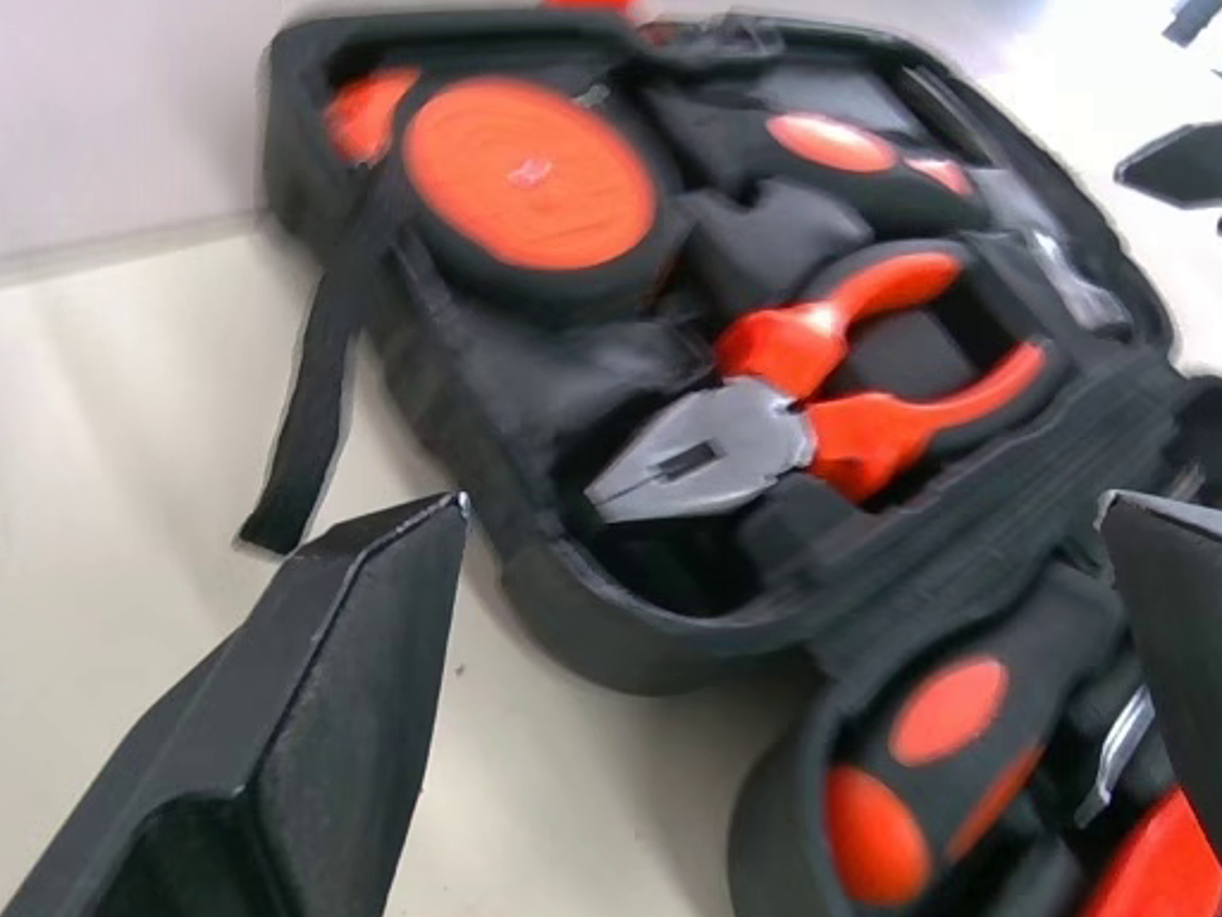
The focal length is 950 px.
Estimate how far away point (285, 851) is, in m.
0.06
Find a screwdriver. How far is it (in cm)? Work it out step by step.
Position in the image: (927, 772)
Opposite edges: (909, 686), (1019, 789)
Size in pixels = sqrt((1019 - 909)**2 + (789 - 686)**2) = 151 px
Physical size ~ 2.3 cm
Depth = focal length * physical size / size in pixels = 950 * 2.3 / 151 = 14.5 cm
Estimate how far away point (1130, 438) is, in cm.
22.6
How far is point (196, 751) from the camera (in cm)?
6.0
